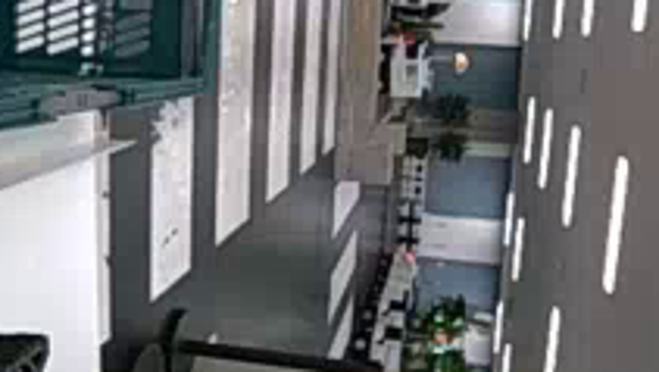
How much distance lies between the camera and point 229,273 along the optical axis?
3628 millimetres

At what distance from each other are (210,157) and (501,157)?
981.0 cm

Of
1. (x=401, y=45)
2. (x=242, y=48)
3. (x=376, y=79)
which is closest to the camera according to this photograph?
(x=242, y=48)

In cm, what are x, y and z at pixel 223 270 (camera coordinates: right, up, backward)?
(-54.9, -42.8, -350.1)

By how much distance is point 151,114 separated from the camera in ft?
8.05

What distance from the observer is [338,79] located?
640.5 centimetres

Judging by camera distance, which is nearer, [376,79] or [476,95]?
[376,79]

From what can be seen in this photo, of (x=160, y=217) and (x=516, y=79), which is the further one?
(x=516, y=79)

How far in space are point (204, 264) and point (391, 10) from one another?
713.2 cm

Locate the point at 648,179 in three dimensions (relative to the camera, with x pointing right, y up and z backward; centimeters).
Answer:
(251.4, 5.8, -545.1)

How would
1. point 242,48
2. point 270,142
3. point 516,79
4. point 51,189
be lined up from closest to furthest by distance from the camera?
1. point 51,189
2. point 242,48
3. point 270,142
4. point 516,79

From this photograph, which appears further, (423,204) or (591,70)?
(423,204)

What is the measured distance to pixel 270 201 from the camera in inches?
169.56

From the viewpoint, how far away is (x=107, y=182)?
2.17 meters

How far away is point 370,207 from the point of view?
33.163 ft

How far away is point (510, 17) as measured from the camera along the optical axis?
38.829 feet

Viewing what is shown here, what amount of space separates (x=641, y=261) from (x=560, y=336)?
3075mm

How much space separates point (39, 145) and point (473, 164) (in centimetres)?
1218.9

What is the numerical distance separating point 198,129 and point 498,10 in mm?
10040

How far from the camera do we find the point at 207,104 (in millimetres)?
3003

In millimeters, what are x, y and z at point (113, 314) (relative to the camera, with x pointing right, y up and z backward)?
(-743, -438, -2334)

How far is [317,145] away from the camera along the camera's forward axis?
18.460ft

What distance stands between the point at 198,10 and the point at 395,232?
12.59 m
